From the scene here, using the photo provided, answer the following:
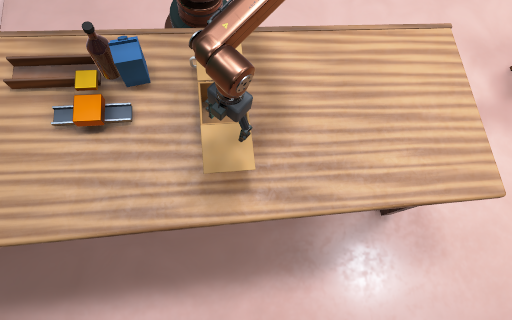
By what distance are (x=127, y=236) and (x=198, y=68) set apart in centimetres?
111.7

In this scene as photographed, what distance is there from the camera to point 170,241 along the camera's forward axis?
182.1 centimetres

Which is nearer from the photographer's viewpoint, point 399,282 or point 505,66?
point 399,282

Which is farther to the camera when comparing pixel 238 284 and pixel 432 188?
pixel 238 284

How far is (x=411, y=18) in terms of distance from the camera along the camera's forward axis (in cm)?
248.8

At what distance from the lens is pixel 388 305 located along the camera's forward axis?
6.047 feet

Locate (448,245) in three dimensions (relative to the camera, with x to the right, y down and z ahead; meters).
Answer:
(1.147, 0.509, 1.985)

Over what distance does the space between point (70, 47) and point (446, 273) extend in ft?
7.243

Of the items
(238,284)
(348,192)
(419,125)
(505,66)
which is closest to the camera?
(348,192)

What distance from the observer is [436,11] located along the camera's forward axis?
8.319 ft

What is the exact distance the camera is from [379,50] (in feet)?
4.591

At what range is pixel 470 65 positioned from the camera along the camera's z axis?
241.4 centimetres

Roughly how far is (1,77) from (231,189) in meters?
0.910

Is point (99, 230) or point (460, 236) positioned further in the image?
point (460, 236)

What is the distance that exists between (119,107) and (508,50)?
278.8 cm

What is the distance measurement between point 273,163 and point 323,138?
0.218m

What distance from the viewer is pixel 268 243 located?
73.80 inches

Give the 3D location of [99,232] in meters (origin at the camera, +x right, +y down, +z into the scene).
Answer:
(-0.499, 0.231, 1.062)

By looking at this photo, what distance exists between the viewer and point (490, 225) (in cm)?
205.3

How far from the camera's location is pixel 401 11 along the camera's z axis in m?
2.498

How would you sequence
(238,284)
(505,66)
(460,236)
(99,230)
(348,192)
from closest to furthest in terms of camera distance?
(99,230)
(348,192)
(238,284)
(460,236)
(505,66)

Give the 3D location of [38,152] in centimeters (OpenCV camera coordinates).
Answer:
(-72.9, -2.5, 111.7)

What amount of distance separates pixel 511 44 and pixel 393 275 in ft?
6.597
